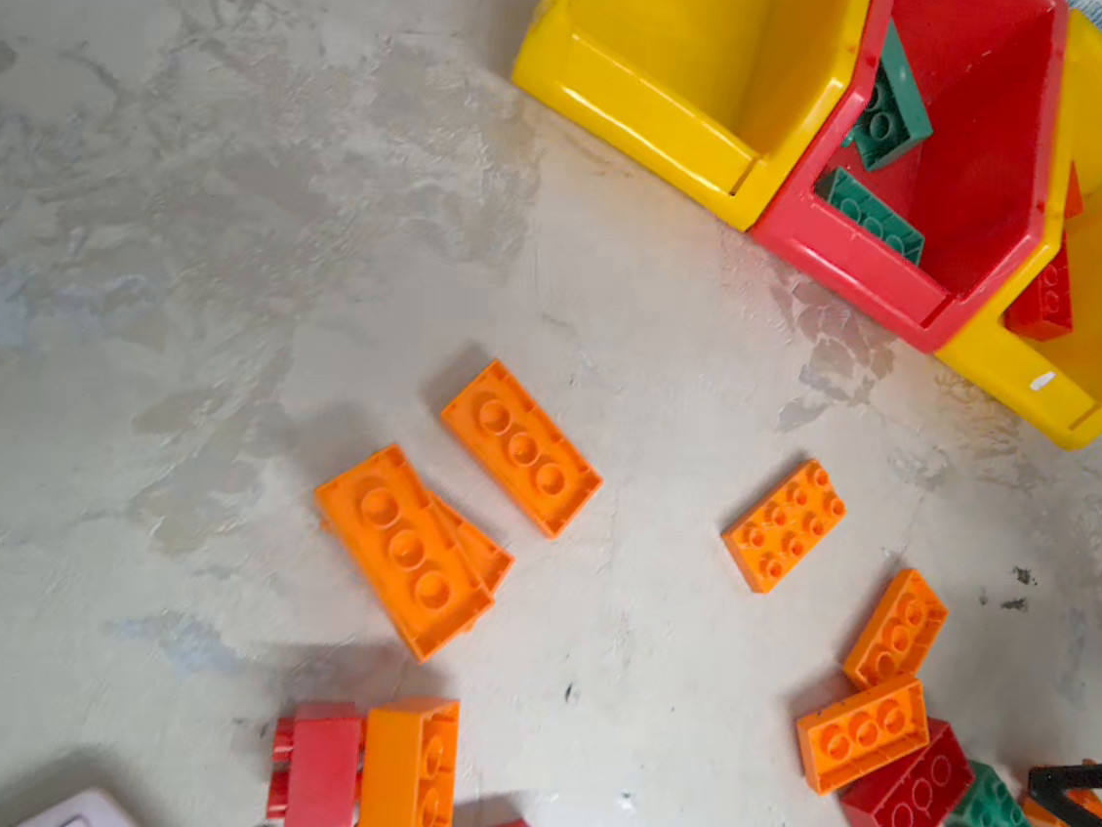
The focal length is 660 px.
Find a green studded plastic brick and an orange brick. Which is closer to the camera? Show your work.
Green studded plastic brick: pixel (908, 236), depth ~ 34.6 cm
Orange brick: pixel (498, 423), depth ~ 26.0 cm
Compare the depths: 26.0 < 34.6
Closer: orange brick
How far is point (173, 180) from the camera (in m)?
0.232
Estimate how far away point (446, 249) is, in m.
0.269
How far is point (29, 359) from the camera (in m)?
0.209
